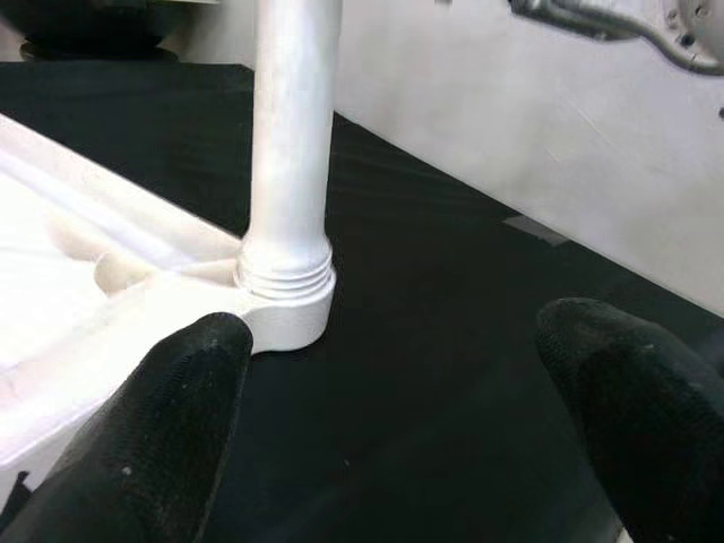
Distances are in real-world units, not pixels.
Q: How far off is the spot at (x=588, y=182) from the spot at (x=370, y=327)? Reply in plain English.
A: The 3D distance between the spot at (x=370, y=327) and the spot at (x=588, y=182) comes to 32cm.
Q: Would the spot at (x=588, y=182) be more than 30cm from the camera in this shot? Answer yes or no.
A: Yes
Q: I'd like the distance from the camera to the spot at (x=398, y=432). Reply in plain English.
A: Measured from the camera, the spot at (x=398, y=432) is 25cm away.
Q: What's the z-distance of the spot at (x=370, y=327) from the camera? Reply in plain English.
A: The range from the camera to the spot at (x=370, y=327) is 31cm.
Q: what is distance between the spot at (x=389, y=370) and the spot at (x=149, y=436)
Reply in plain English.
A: Measured in 3D, the distance from the spot at (x=389, y=370) to the spot at (x=149, y=436) is 23cm.
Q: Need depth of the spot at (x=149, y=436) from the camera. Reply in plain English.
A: The distance between the lens and the spot at (x=149, y=436) is 6cm.
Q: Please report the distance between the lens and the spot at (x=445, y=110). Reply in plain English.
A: The depth of the spot at (x=445, y=110) is 61cm.
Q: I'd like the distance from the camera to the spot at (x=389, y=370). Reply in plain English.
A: The estimated depth of the spot at (x=389, y=370) from the camera is 29cm.
